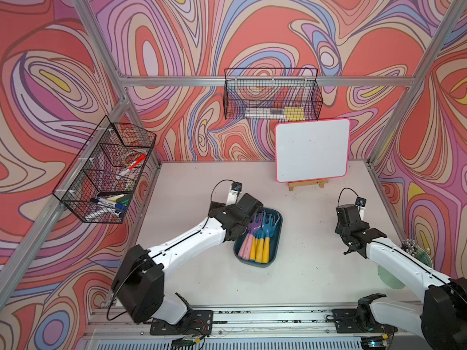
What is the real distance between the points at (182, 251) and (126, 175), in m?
0.502
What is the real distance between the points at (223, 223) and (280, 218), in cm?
41.1
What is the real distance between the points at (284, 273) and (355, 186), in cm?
57.3
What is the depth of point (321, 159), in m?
1.049
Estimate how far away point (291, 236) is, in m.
0.946
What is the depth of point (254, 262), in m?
0.828
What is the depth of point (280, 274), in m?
0.854
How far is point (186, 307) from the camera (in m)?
0.635
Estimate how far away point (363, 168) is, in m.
1.217
